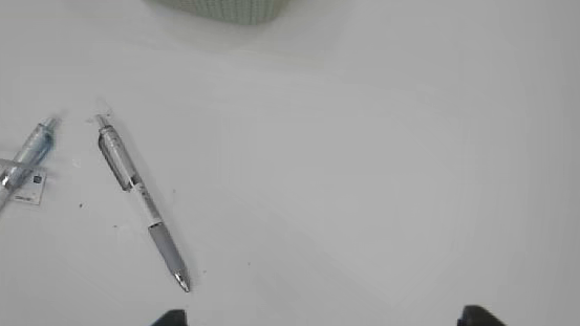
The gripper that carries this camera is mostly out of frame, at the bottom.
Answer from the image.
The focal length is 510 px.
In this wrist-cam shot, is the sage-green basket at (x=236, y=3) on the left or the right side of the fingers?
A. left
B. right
A

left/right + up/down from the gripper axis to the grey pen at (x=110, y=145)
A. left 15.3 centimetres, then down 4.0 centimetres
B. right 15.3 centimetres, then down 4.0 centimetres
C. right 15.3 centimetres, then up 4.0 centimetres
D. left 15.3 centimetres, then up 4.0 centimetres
A

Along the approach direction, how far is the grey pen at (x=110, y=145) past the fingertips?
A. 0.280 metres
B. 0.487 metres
A

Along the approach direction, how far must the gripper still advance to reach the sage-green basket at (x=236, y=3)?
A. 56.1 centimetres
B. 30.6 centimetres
B

